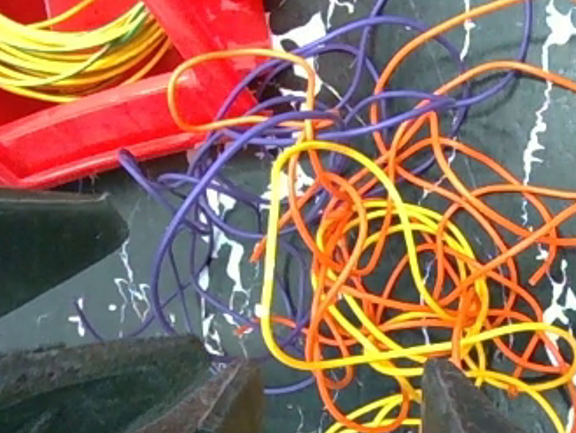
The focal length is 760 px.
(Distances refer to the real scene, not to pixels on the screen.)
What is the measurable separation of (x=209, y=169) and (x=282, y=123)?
0.044m

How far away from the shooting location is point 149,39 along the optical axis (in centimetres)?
27.7

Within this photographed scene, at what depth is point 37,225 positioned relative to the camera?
184 mm

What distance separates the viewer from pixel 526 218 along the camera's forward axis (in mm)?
232

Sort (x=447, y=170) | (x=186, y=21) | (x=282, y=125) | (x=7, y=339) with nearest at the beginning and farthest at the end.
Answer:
(x=186, y=21) < (x=447, y=170) < (x=282, y=125) < (x=7, y=339)

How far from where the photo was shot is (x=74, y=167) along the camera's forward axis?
0.284m

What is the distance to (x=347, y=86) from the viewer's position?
264 millimetres

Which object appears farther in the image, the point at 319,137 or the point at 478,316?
the point at 319,137

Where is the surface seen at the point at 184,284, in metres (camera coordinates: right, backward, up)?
(-0.039, -0.302, -0.027)

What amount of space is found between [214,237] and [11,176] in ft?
0.251

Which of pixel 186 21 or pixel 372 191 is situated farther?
pixel 372 191

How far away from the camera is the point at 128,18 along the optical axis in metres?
0.271

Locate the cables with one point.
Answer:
[421, 248]

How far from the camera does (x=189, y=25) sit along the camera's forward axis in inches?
8.73

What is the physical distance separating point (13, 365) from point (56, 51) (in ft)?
0.505

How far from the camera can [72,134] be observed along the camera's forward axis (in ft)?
0.898

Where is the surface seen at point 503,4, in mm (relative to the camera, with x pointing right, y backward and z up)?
(67, -235, 65)

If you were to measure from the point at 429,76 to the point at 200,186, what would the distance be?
0.090m
